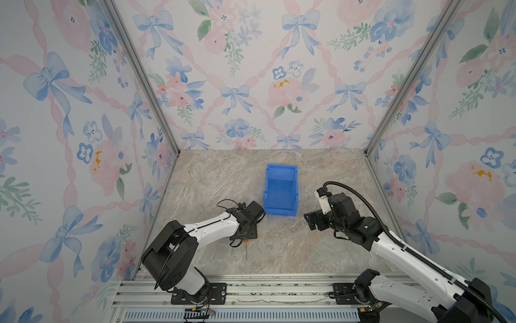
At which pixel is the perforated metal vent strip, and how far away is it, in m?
(165, 316), 0.715 m
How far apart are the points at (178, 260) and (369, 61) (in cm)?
102.2
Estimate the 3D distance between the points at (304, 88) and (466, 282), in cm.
85.7
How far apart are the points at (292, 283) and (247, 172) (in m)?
0.584
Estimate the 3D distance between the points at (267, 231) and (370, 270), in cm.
42.0
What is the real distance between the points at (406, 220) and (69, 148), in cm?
130.5
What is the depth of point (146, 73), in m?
0.893
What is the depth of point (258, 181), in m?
1.085
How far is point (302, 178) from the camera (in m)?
1.100
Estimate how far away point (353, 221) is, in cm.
59.8
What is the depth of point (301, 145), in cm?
124.3
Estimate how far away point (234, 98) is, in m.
0.999
